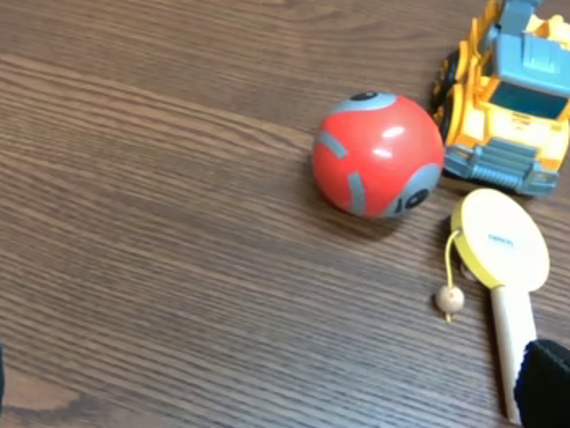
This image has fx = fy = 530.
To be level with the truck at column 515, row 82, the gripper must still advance 6 inches.
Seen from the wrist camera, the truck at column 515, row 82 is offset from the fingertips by 4 inches right.
